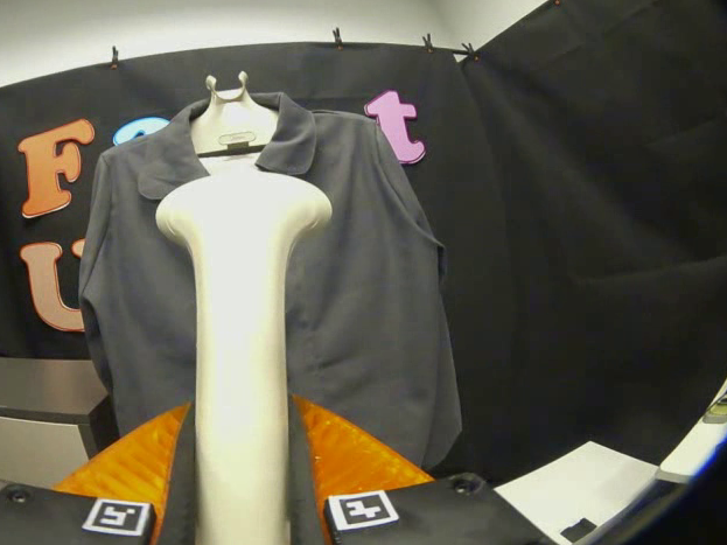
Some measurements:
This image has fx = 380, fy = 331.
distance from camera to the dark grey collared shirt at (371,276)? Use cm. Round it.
~45 cm
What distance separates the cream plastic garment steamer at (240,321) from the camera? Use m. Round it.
~0.13 m
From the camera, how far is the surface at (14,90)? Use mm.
~712 mm
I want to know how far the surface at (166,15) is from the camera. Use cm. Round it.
~103 cm
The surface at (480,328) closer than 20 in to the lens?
nope
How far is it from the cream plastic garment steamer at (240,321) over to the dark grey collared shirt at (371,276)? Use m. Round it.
~0.33 m
